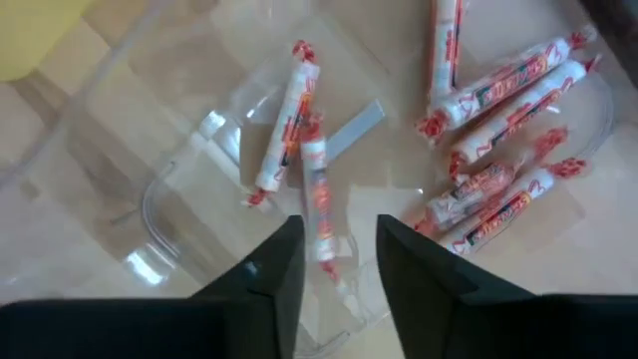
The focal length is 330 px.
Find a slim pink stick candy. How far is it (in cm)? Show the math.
Position in the image: (457, 108)
Endpoints: (419, 133), (588, 26)
Size in the image = √((588 - 419)² + (133 - 26)²) = 200 px
True size ≈ 8.8 cm
Depth = focal length × true size / size in the image = 330 × 8.8 / 200 = 14.5 cm
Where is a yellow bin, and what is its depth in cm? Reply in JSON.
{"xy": [36, 20], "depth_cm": 15.8}
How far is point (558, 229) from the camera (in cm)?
17.2
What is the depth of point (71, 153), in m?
0.173
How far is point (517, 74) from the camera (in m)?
0.141
